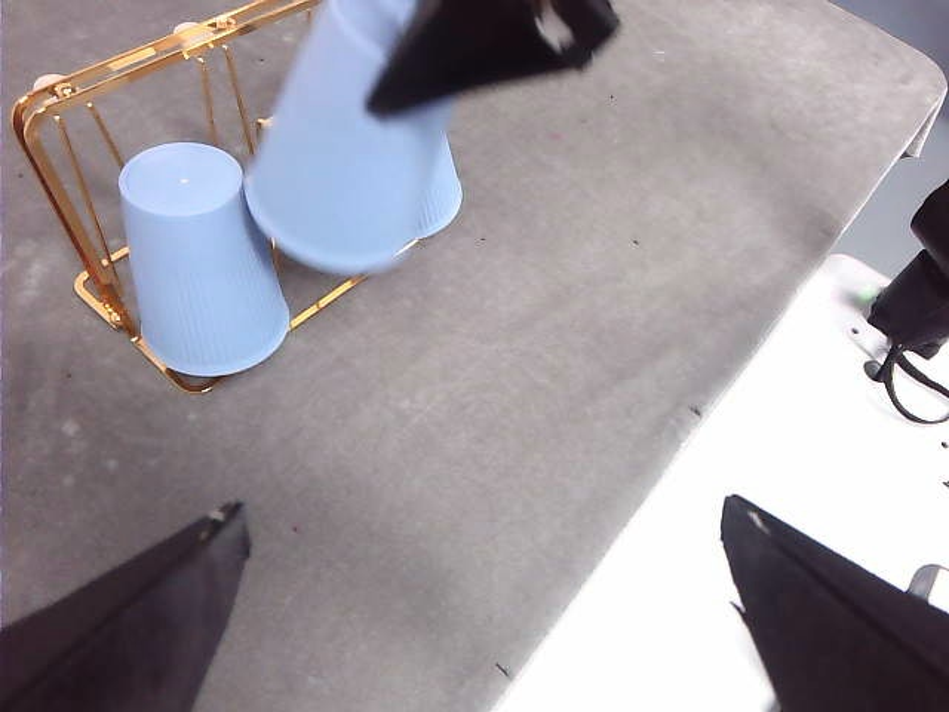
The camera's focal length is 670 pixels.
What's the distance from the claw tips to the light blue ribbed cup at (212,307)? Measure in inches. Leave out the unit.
10.9
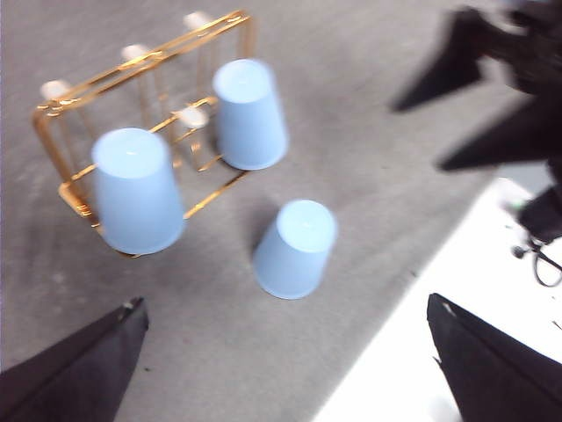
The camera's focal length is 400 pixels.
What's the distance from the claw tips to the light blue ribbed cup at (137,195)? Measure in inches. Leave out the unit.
10.2
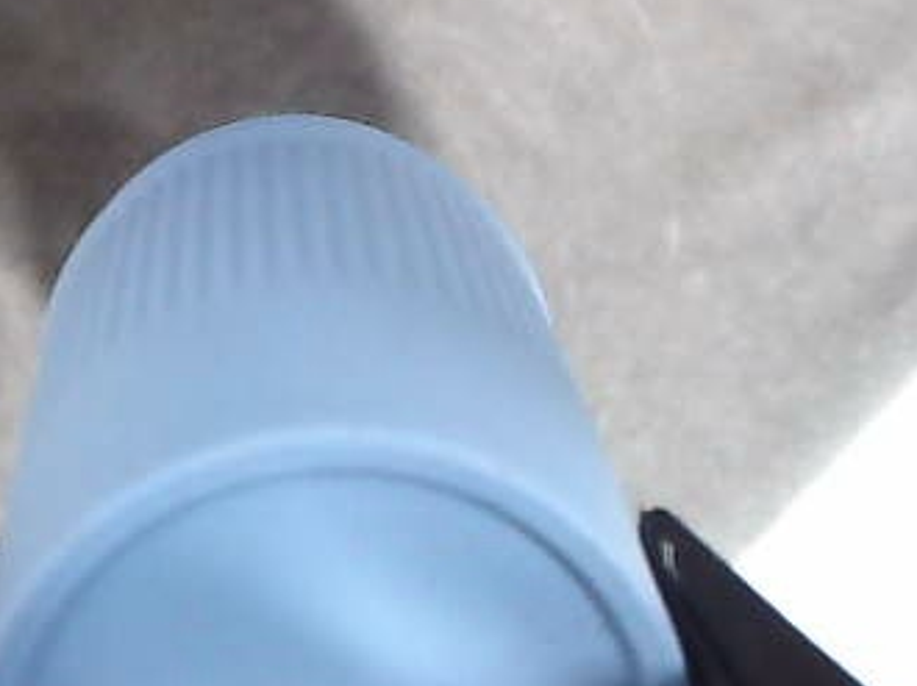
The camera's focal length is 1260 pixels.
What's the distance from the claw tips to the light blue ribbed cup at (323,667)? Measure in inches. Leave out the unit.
1.3
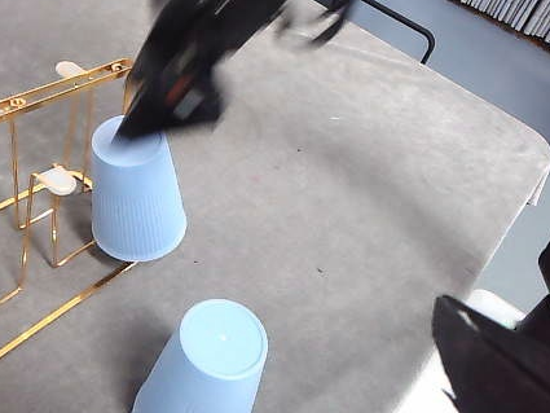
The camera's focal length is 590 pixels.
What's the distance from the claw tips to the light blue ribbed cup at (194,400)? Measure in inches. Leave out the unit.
10.5
